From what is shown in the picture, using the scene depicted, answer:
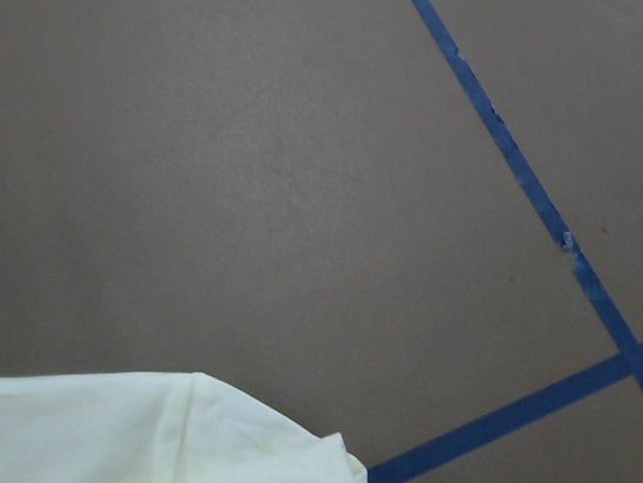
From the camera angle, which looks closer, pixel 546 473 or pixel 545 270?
pixel 546 473

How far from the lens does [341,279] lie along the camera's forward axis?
244mm

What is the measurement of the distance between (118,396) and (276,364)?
64mm

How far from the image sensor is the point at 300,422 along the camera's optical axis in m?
0.222

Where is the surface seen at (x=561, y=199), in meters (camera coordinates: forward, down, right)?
(0.266, -0.020, 0.117)

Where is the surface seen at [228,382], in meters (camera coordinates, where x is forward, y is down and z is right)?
(0.226, 0.059, -0.038)

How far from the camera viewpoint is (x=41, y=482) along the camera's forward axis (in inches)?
8.07

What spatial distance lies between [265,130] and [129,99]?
0.233ft

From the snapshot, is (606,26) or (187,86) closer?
(187,86)

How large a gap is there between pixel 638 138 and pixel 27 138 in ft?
1.011

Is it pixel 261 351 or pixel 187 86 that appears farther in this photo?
pixel 187 86

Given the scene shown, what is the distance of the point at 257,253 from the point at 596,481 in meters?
0.168

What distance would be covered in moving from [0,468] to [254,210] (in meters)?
0.144

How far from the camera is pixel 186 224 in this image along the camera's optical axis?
0.248 metres

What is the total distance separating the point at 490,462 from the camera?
22.1 cm

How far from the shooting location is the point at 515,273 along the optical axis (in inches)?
9.88

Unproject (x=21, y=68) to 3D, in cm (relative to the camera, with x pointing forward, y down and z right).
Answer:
(27.3, -8.9, -15.4)

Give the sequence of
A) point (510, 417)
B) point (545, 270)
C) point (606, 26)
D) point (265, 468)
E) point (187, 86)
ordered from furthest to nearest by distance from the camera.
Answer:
point (606, 26), point (187, 86), point (545, 270), point (510, 417), point (265, 468)

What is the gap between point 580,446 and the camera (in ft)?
0.740

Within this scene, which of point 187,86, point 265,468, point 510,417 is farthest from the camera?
point 187,86

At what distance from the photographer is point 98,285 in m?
0.235

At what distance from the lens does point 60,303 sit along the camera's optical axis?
0.231 m

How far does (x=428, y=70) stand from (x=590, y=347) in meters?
0.158
